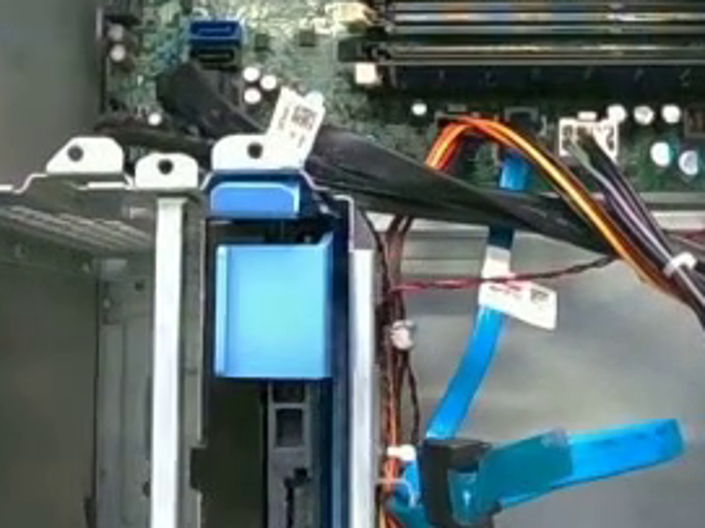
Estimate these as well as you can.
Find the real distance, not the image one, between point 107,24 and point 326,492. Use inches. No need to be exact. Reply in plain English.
The distance separating point 107,24 and point 326,492 is roughly 8 inches.

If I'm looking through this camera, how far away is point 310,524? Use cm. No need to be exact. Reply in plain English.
In camera coordinates, point 310,524 has a depth of 21 centimeters.

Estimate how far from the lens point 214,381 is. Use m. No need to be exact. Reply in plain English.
In camera coordinates, point 214,381 has a depth of 0.21 meters.

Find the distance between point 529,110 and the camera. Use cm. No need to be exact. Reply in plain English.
Along the camera's viewing axis, point 529,110 is 32 centimeters out.

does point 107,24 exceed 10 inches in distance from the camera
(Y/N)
Y.

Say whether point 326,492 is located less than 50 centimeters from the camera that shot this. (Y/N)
Y.

